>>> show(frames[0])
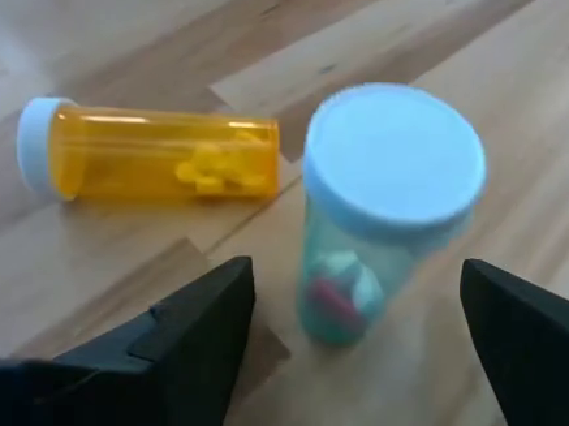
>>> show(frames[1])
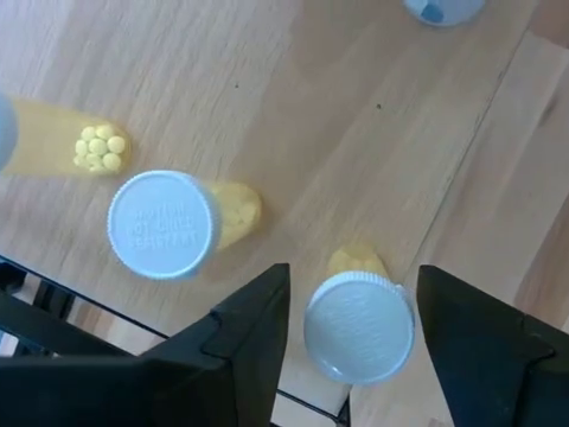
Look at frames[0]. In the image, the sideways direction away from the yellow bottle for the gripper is right.
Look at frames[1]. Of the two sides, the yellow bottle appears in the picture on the left.
